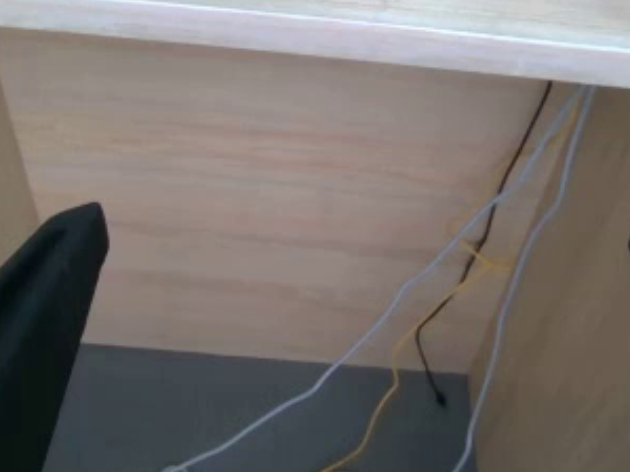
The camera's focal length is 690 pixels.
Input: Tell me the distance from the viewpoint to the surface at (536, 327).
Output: Around 100.0 cm.
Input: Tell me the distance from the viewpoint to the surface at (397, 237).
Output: Around 110.6 cm.
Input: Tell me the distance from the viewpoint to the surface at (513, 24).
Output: Around 30.7 cm.
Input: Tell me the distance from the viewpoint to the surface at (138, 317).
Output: Around 128.8 cm.
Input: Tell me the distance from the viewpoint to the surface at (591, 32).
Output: Around 30.6 cm.
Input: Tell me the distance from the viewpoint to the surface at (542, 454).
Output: Around 94.5 cm.
